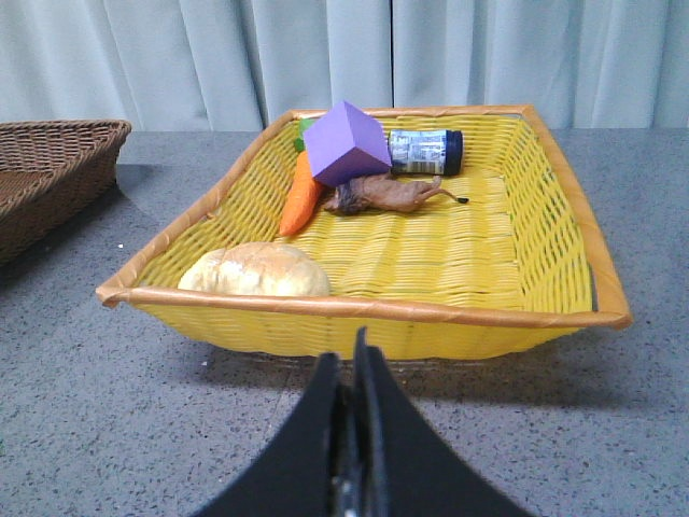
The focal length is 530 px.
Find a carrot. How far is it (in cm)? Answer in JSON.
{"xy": [305, 193], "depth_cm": 50.6}
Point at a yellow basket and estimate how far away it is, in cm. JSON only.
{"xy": [489, 277], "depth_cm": 40.8}
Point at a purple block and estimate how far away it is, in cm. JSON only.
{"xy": [346, 142], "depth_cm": 49.4}
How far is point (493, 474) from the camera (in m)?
0.277
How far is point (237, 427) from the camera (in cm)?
31.6
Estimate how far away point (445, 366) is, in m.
0.344
